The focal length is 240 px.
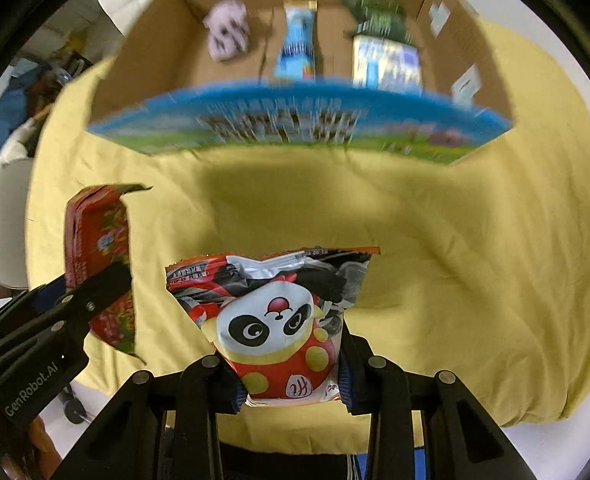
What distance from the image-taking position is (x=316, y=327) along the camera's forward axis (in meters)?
0.083

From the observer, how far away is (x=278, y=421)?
234mm

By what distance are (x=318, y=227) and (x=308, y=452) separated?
11.79 inches

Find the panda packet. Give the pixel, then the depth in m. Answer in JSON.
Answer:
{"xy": [279, 325], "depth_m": 0.080}

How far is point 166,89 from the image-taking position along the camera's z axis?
0.228 m

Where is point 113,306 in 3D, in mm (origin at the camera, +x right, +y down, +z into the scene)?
(-143, 50, 142)

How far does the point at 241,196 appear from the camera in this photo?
236mm

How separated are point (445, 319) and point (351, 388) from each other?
0.674 feet

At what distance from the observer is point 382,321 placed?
221 millimetres

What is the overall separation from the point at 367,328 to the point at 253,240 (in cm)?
14.7

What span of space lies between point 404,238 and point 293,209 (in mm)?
112

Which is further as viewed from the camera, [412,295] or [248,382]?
[412,295]

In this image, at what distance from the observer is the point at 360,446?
22.1cm

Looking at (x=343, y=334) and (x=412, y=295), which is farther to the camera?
(x=412, y=295)

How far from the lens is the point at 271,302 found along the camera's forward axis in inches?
3.21

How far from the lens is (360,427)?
0.222 m

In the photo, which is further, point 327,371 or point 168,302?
point 168,302

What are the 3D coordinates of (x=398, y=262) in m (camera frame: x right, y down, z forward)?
(0.101, 0.021, 0.217)
